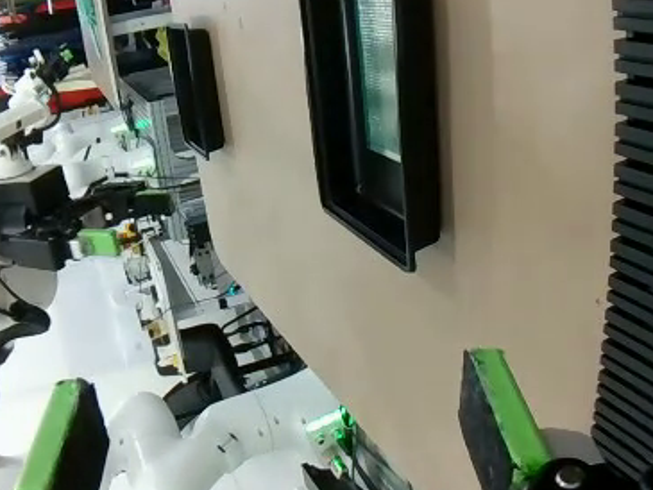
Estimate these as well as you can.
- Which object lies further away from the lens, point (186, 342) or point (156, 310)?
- Point (186, 342).
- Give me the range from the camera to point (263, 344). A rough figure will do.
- 13 ft.
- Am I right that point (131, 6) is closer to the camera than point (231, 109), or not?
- No.
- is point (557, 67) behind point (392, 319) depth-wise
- No.
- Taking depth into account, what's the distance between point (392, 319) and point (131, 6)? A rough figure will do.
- 10 ft.
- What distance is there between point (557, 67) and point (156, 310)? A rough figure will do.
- 9 ft.
